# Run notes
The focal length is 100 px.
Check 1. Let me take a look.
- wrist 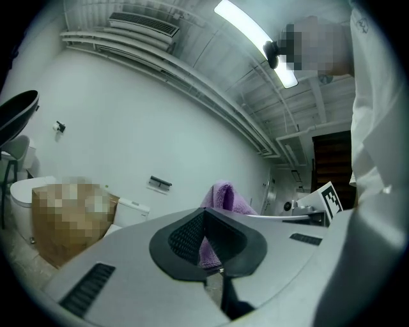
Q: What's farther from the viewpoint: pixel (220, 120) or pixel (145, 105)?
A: pixel (220, 120)
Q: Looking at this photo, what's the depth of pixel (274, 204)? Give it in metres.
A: 2.69 m
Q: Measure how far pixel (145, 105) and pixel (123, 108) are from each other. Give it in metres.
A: 0.31 m
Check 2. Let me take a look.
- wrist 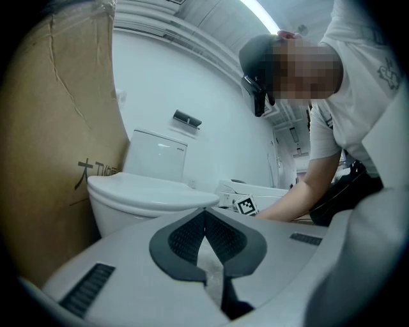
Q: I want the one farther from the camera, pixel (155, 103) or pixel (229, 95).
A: pixel (229, 95)
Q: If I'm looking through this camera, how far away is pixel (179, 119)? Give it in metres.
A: 0.88 m
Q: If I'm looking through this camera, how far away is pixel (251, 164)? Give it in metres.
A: 1.54 m
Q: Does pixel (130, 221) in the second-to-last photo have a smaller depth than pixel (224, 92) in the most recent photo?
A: yes
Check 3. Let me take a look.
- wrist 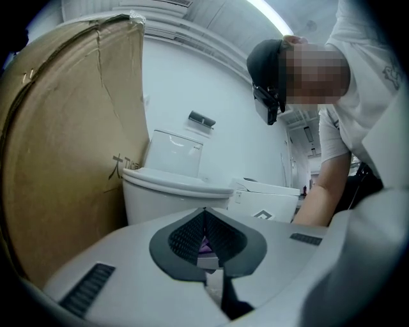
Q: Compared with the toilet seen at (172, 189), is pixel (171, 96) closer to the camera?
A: no
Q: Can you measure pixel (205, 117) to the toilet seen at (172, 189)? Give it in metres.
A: 0.93 m
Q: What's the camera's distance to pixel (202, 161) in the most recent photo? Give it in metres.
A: 0.96 m
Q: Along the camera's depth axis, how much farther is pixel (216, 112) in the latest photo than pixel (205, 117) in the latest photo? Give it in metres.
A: 0.20 m
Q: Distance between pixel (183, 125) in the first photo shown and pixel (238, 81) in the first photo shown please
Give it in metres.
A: 1.21 m
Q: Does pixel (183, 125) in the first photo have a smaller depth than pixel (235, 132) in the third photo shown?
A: no
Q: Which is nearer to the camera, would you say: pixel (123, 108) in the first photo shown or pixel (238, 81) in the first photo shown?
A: pixel (123, 108) in the first photo shown
